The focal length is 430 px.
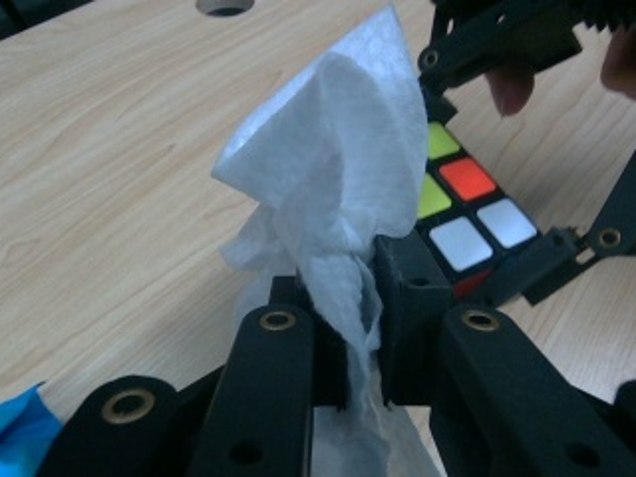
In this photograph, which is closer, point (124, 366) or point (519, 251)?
point (519, 251)

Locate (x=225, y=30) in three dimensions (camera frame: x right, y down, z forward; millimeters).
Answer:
(-73, -164, 339)

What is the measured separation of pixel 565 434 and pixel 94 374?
188mm

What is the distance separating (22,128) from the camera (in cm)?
27.4

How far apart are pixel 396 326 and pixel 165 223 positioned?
185mm

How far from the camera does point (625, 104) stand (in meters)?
0.293

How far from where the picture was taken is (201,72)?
30.8 centimetres

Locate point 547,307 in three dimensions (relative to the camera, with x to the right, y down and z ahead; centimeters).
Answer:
(11.0, 3.3, 20.6)

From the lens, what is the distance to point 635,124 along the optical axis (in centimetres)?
28.1

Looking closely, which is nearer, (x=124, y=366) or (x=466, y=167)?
(x=466, y=167)

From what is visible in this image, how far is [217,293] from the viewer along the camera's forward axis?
208 millimetres

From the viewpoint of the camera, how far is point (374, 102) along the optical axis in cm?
8.6

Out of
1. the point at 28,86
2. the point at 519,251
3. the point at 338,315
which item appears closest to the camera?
the point at 338,315

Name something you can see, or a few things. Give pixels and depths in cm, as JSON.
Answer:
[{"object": "white tissue", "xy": [340, 187], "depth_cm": 8.3}]

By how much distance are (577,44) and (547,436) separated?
15.0 centimetres

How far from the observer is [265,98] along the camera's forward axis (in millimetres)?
292

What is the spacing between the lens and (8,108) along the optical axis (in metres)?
0.284

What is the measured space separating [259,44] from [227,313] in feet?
0.730
